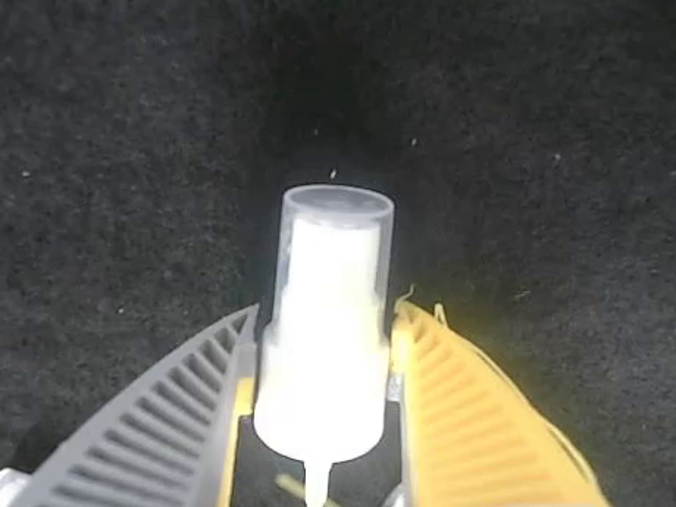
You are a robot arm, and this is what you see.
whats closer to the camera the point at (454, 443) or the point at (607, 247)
point at (454, 443)
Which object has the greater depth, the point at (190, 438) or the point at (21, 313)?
point at (21, 313)
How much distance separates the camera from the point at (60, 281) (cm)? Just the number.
12.7
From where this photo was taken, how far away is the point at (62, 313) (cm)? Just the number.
13.0
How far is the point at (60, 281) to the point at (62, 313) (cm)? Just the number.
0.7
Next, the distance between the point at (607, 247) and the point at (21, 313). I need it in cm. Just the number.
11.0
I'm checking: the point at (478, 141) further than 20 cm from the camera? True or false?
False.
